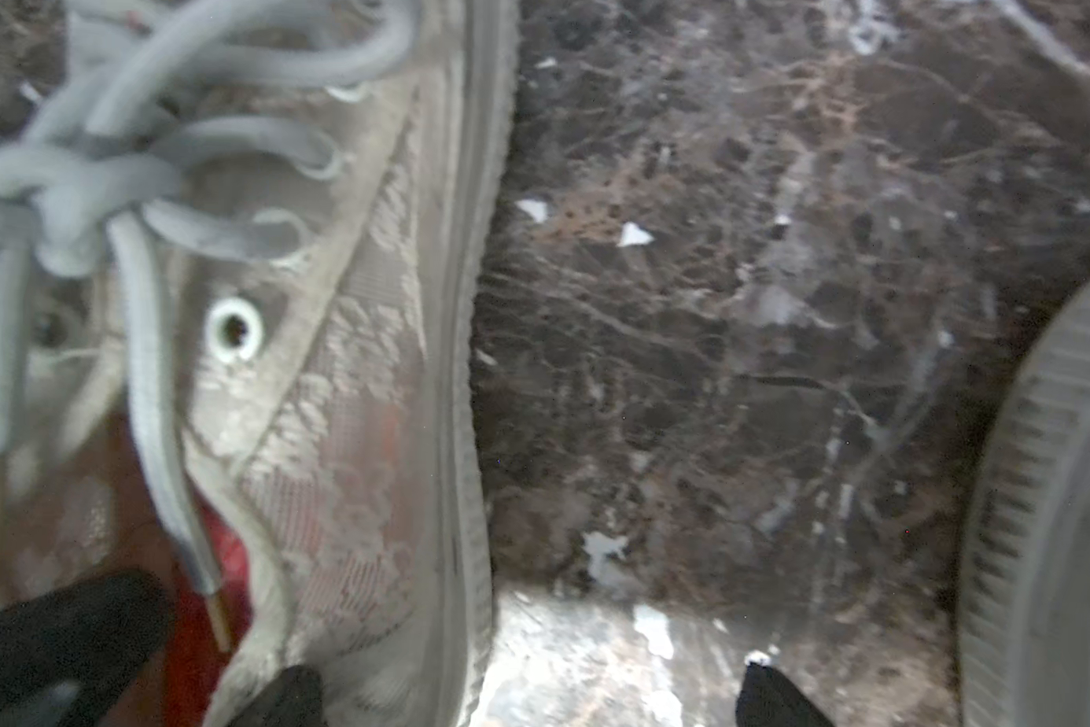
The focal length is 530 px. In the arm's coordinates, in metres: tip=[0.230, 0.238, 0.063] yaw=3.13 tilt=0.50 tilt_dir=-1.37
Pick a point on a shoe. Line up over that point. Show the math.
Shoe: pixel (315, 288)
Spot straight below the gripper: (549, 581)
Offset right in the picture ≈ -0.040 m
Offset up in the picture ≈ 0.067 m
Picture right, in the arm's axes = (cos(yaw), sin(yaw)) = (cos(3.13), sin(3.13)) = (-1.000, 0.012)
Picture up, in the arm's axes = (-sin(yaw), cos(yaw)) = (-0.012, -1.000)
Move = offset right * picture right + offset up * picture up = -0.040 * (-1.000, 0.012) + 0.067 * (-0.012, -1.000) = (0.039, -0.067) m
Target = tip + move = (0.230, 0.238) + (0.039, -0.067) = (0.269, 0.171) m
Length of the move = sqrt(0.039^2 + (-0.067)^2) = 0.078 m
Already lined up (within 0.02 m)? 0.078 >= 0.02, so no
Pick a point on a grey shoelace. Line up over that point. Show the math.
Grey shoelace: pixel (64, 197)
Spot straight below the gripper: (549, 581)
Offset right in the picture ≈ -0.064 m
Offset up in the picture ≈ 0.074 m
Picture right, in the arm's axes = (cos(yaw), sin(yaw)) = (cos(3.13), sin(3.13)) = (-1.000, 0.012)
Picture up, in the arm's axes = (-sin(yaw), cos(yaw)) = (-0.012, -1.000)
Move = offset right * picture right + offset up * picture up = -0.064 * (-1.000, 0.012) + 0.074 * (-0.012, -1.000) = (0.063, -0.075) m
Target = tip + move = (0.230, 0.238) + (0.063, -0.075) = (0.293, 0.163) m
Length of the move = sqrt(0.063^2 + (-0.075)^2) = 0.098 m
Already lined up (within 0.02 m)? 0.098 >= 0.02, so no
